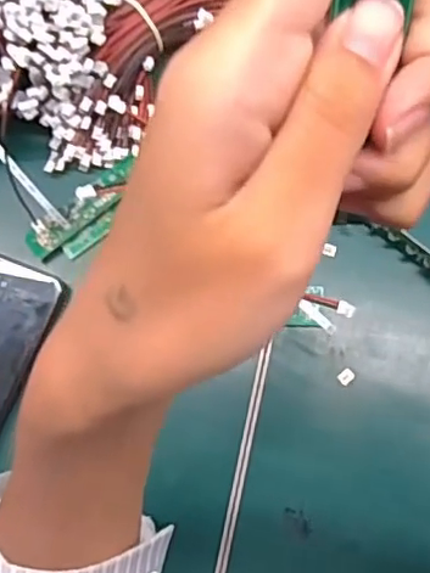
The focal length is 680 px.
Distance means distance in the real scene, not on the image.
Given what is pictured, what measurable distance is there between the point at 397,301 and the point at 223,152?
11.07 inches

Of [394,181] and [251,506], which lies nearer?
[394,181]

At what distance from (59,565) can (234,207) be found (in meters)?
0.17

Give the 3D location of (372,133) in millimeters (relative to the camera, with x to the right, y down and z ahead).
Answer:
(34, -33, 142)

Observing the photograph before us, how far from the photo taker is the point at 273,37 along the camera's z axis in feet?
0.42

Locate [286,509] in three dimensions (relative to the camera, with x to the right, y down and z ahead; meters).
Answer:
(0.039, 0.117, 0.368)

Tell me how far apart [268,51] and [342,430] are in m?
0.29

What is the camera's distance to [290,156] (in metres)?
0.13

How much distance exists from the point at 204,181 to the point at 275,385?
0.26 meters

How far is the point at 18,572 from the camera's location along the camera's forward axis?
0.25 meters

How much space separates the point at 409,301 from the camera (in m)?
0.39

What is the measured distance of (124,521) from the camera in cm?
25.6

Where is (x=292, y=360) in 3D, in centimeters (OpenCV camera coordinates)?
(4.5, 4.1, 38.2)

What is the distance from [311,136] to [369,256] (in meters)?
0.28

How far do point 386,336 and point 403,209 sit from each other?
23.4 centimetres

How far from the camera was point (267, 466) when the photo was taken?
375 mm

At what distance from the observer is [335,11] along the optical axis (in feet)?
0.45

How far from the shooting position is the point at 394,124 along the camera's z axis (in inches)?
5.47

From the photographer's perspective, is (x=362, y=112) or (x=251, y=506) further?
(x=251, y=506)

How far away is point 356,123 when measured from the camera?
136mm
